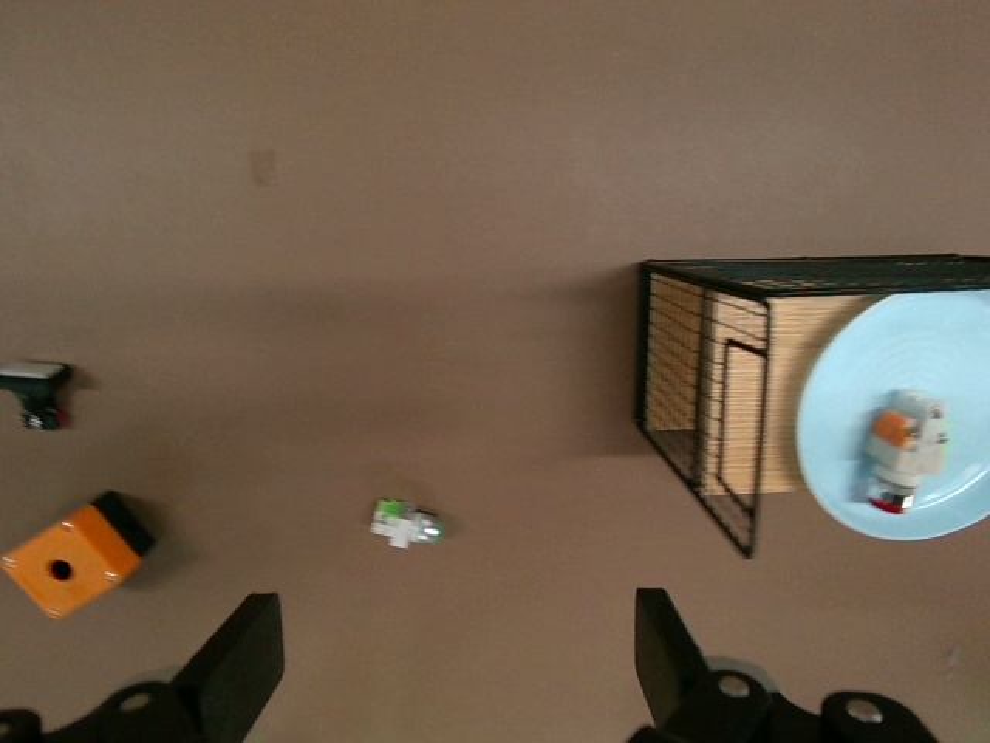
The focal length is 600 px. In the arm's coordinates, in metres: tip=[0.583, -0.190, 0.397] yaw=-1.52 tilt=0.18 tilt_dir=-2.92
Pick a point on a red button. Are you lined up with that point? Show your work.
Red button: at (905, 449)
Where the gripper would land: (474, 332)
Error right in the picture ≈ 0.292 m
Error up in the picture ≈ -0.054 m
Picture right, in the arm's axes = (cos(yaw), sin(yaw)) = (cos(-1.52), sin(-1.52)) = (0.051, -0.999)
Picture up, in the arm's axes = (-sin(yaw), cos(yaw)) = (0.999, 0.051)
Move = error right × picture right + error up × picture up = 0.292 × (0.051, -0.999) + (-0.054) × (0.999, 0.051) = (-0.039, -0.294) m
New position = tip + move = (0.583, -0.190) + (-0.039, -0.294) = (0.544, -0.484) m
Distance to move = √((-0.039)² + (-0.294)²) = 0.297 m
Lined up (within 0.02 m)? 0.297 ≥ 0.02, so no
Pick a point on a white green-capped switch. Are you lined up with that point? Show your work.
White green-capped switch: at (406, 525)
Where the gripper would land: (474, 332)
Error right in the picture ≈ -0.069 m
Error up in the picture ≈ -0.175 m
Picture right, in the arm's axes = (cos(yaw), sin(yaw)) = (cos(-1.52), sin(-1.52)) = (0.051, -0.999)
Picture up, in the arm's axes = (-sin(yaw), cos(yaw)) = (0.999, 0.051)
Move = error right × picture right + error up × picture up = -0.069 × (0.051, -0.999) + (-0.175) × (0.999, 0.051) = (-0.178, 0.060) m
New position = tip + move = (0.583, -0.190) + (-0.178, 0.060) = (0.405, -0.130) m
Distance to move = √((-0.178)² + 0.060²) = 0.188 m
Lined up (within 0.02 m)? 0.188 ≥ 0.02, so no
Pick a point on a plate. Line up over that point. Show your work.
Plate: at (867, 364)
Where the gripper would land: (474, 332)
Error right in the picture ≈ 0.265 m
Error up in the picture ≈ 0.003 m
Picture right, in the arm's axes = (cos(yaw), sin(yaw)) = (cos(-1.52), sin(-1.52)) = (0.051, -0.999)
Picture up, in the arm's axes = (-sin(yaw), cos(yaw)) = (0.999, 0.051)
Move = error right × picture right + error up × picture up = 0.265 × (0.051, -0.999) + 0.003 × (0.999, 0.051) = (0.017, -0.265) m
New position = tip + move = (0.583, -0.190) + (0.017, -0.265) = (0.600, -0.455) m
Distance to move = √(0.017² + (-0.265)²) = 0.266 m
Lined up before moving (within 0.02 m)? 0.266 ≥ 0.02, so no
